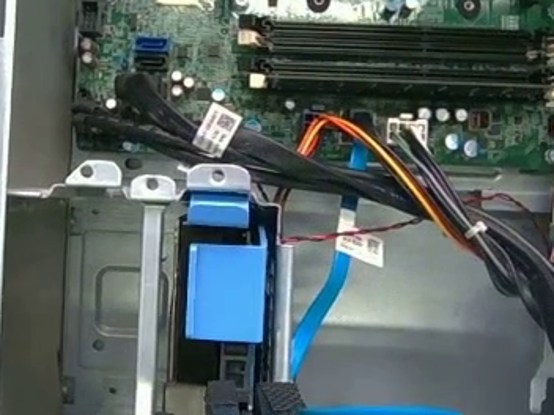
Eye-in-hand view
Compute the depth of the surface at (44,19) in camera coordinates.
9.0 inches
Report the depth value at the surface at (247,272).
6.7 inches
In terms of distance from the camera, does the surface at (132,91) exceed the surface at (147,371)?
yes
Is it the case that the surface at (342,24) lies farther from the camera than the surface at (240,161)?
yes
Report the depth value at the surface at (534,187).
13.0 inches
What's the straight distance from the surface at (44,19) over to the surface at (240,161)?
3.7 inches
